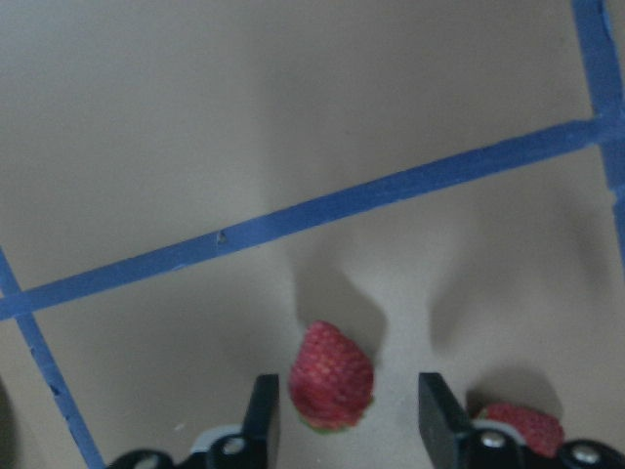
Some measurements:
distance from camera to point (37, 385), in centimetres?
The camera is 20.4 centimetres from point (37, 385).

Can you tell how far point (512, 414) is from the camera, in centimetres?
Its depth is about 15.5 centimetres.

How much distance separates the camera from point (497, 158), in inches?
The depth is 5.9 inches.

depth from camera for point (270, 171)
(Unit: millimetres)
Its depth is about 162 millimetres.

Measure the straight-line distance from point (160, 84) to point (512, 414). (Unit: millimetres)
That's roughly 168 millimetres.

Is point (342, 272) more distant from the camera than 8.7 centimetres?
Yes.

